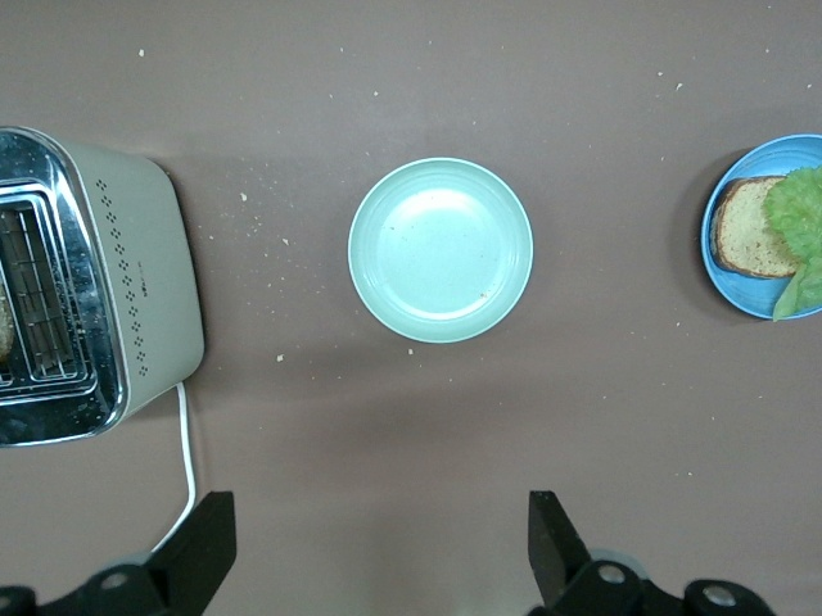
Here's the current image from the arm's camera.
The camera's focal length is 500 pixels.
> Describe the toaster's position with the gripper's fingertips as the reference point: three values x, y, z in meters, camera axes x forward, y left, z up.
0.222, 0.235, 0.054
